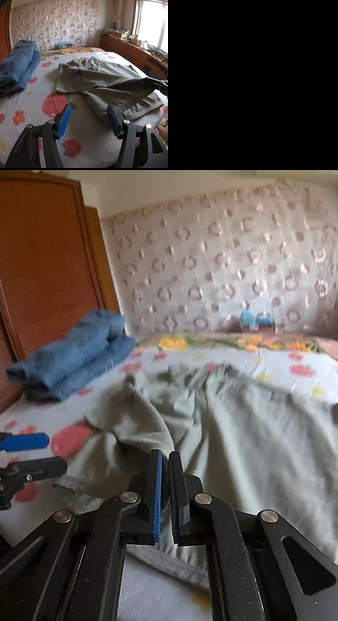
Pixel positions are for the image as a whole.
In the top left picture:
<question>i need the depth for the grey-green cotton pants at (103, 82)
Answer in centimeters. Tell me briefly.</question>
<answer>From the lens, the grey-green cotton pants at (103, 82) is about 20.4 centimetres away.</answer>
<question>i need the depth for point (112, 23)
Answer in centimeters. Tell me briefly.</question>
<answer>From the lens, point (112, 23) is about 173.4 centimetres away.</answer>
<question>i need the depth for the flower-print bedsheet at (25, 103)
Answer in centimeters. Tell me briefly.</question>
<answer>From the lens, the flower-print bedsheet at (25, 103) is about 16.2 centimetres away.</answer>
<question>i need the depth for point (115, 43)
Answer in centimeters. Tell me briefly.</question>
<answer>From the lens, point (115, 43) is about 151.2 centimetres away.</answer>
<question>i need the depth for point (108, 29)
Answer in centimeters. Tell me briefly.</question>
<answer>From the lens, point (108, 29) is about 162.0 centimetres away.</answer>
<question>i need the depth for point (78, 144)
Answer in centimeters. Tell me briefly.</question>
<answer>From the lens, point (78, 144) is about 10.8 centimetres away.</answer>
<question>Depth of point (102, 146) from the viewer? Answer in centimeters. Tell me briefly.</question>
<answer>In this image, the depth of point (102, 146) is roughly 10.5 centimetres.</answer>
